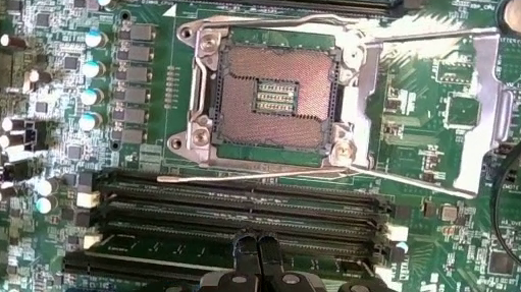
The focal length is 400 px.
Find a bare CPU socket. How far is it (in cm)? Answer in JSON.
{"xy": [273, 97], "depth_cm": 19.9}
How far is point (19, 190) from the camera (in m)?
0.213
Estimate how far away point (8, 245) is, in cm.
21.5
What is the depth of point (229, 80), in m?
0.199
